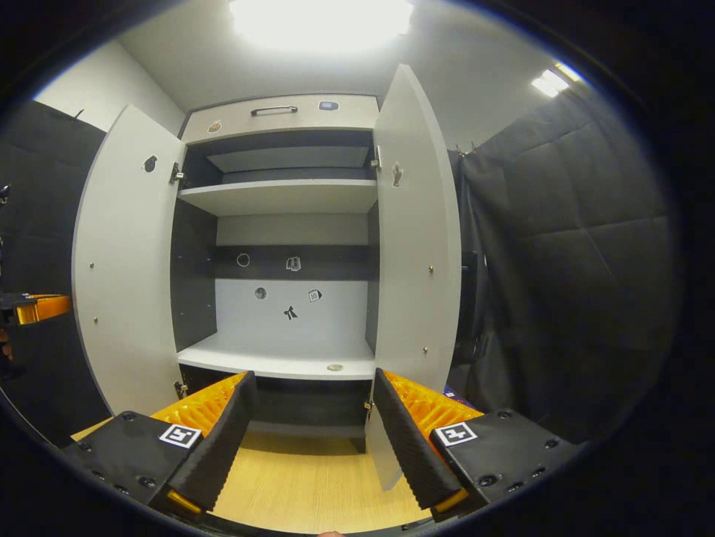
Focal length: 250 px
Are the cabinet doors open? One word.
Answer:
Yes
What's the distance to the shoe cabinet @ (284, 198) from the camera position?
Answer:
33.5 cm
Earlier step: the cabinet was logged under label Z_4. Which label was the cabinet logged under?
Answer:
Label Z_4
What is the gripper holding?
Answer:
The gripper isn't holding anything.
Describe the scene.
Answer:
A white and dark grey cabinet stands with both doors open, showing mostly empty shelves with a few stickers on the back panel. A gripper with black and orange fingers reaches in from the bottom of the view. Dark curtains hang on either side, and a bright light shines from the ceiling.
